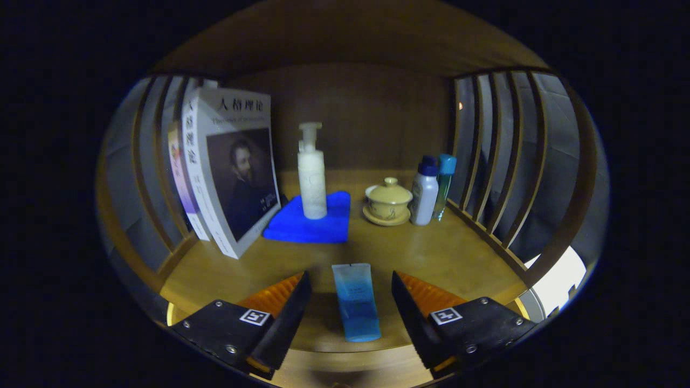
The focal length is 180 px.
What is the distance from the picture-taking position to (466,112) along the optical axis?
0.864 feet

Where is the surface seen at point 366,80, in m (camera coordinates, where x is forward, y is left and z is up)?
(0.282, -0.034, 0.287)

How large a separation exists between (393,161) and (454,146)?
0.497 feet

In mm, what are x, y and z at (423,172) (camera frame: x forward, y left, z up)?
(268, -119, 53)

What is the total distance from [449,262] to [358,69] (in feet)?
1.44

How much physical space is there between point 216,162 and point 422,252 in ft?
1.02

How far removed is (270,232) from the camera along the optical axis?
0.837 ft

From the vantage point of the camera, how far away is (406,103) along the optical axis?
0.31 m

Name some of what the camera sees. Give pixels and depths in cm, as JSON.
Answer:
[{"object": "folded blue cloth", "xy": [315, 231], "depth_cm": 26.0}, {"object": "wooden countertop", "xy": [431, 253], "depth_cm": 23.1}, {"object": "white pump bottle", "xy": [311, 174], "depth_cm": 26.7}, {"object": "translucent blue tube", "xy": [354, 301], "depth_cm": 13.8}, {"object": "saucer", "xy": [389, 222], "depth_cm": 28.9}, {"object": "teal bottle", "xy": [443, 183], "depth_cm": 29.0}]

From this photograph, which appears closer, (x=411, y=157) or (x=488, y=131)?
(x=488, y=131)

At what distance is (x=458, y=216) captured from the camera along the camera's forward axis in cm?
33.0

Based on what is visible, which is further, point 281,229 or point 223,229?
point 281,229

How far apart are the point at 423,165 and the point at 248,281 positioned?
1.053 feet

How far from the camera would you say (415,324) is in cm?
7.1

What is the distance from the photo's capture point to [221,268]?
183 mm

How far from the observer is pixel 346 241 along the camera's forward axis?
0.867 feet

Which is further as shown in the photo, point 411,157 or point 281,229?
point 411,157

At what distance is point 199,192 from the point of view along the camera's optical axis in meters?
0.16
